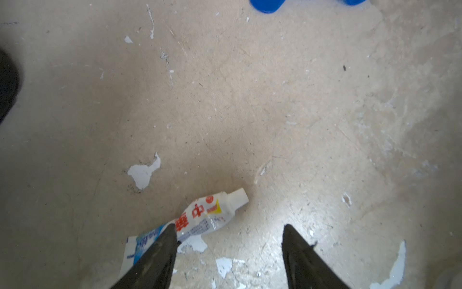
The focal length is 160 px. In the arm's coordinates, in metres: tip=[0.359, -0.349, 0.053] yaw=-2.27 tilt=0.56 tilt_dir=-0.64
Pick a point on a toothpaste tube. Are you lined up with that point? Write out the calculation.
Toothpaste tube: pixel (202, 220)
Going straight down, the gripper lands at: (231, 218)
Gap right in the picture ≈ -0.022 m
Gap up in the picture ≈ -0.002 m
Picture right, in the arm's axes = (cos(yaw), sin(yaw)) = (cos(-2.27), sin(-2.27)) = (-0.644, -0.765)
Picture up, in the arm's axes = (-sin(yaw), cos(yaw)) = (0.765, -0.644)
Move = gap right × picture right + gap up × picture up = -0.022 × (-0.644, -0.765) + (-0.002) × (0.765, -0.644) = (0.013, 0.018) m
Target = tip + move = (0.359, -0.349) + (0.013, 0.018) = (0.372, -0.331) m
Distance to move = √(0.013² + 0.018²) = 0.022 m
Lined up (within 0.02 m)? 0.022 ≥ 0.02, so no
